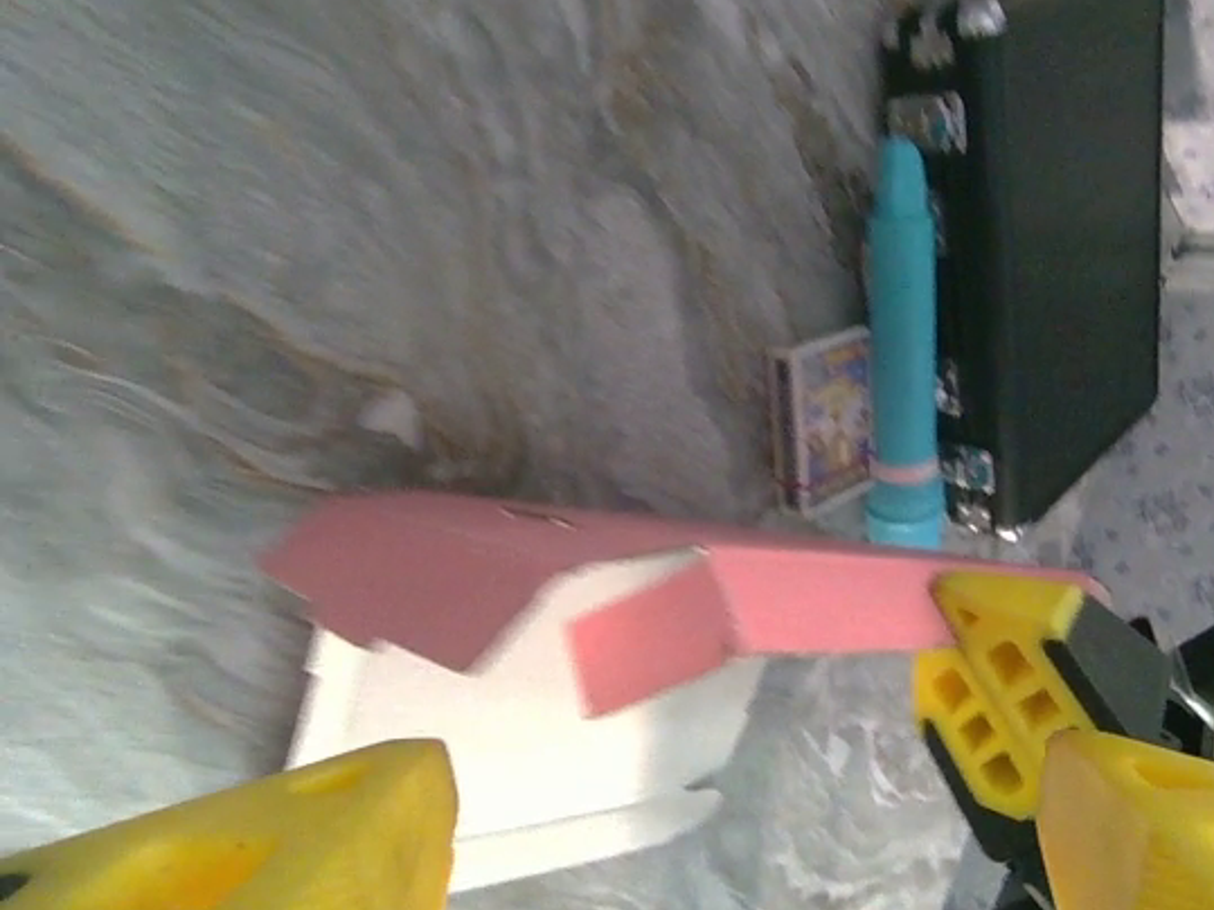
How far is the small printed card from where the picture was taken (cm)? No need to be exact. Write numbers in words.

Forty-four centimetres

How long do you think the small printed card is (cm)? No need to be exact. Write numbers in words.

Nine centimetres

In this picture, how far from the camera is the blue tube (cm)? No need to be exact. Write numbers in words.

Forty-eight centimetres

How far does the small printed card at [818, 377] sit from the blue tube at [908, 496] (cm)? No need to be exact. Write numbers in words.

Nine centimetres

